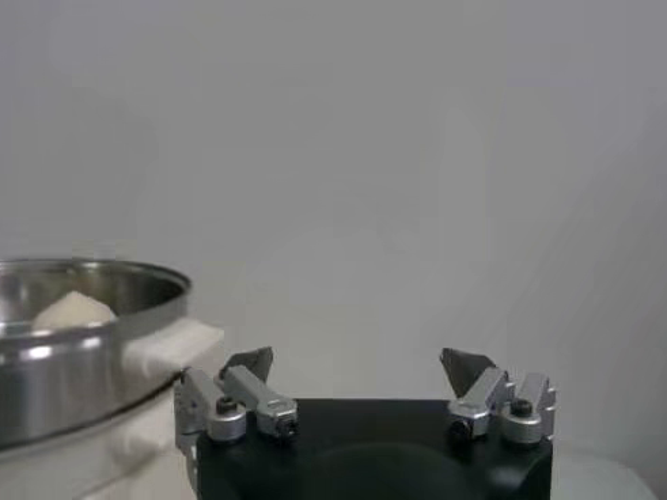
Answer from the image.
(1) Check whether the surface at <652, 76> lies at a greater depth than the surface at <46, 340>.
Solution: yes
(2) Tell me the distance from the viewpoint to the surface at <363, 67>. I need it in m.
Solution: 0.574
(3) Give the depth of the surface at <424, 299> relative to the camera. I need it in m.
Solution: 0.589
(4) How far does the camera sit from the surface at <435, 132> in m?
Solution: 0.560
(5) Distance of the surface at <573, 306> from camera < 0.3 m?
Solution: no
(6) How far off is the surface at <394, 114> from whoever took this picture in m?
Solution: 0.570
